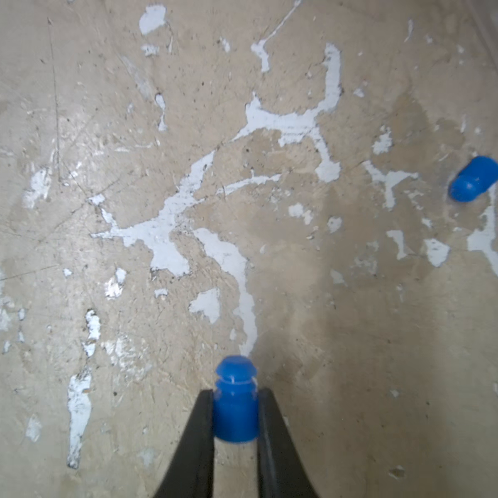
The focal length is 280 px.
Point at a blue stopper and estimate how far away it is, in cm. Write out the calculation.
Pixel: (237, 388)
Edges: (214, 399), (257, 399)
Span in pixels = 257 - 214 = 43 px
Physical span ~ 1.3 cm
Distance from the camera = focal length * physical span / span in pixels = 280 * 1.3 / 43 = 8.5 cm
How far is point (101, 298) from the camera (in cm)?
13.6
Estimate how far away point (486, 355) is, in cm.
15.4
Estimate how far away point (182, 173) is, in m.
0.143
